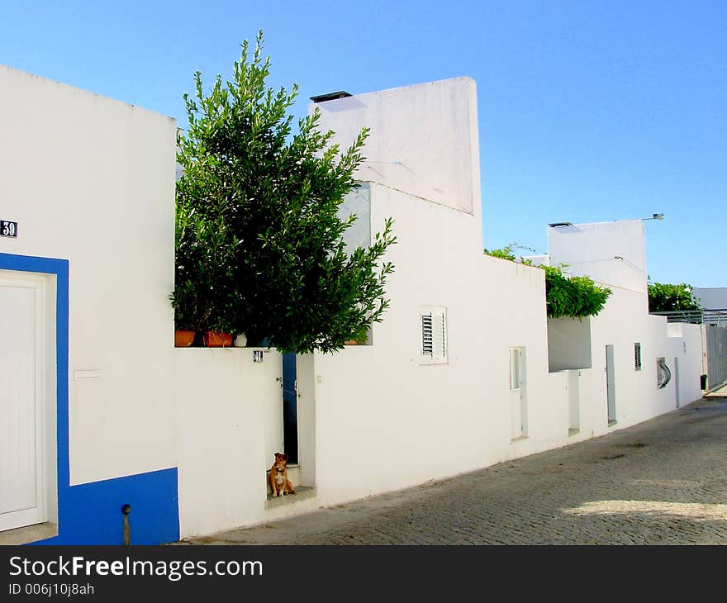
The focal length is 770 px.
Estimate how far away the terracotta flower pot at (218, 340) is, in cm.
838.3
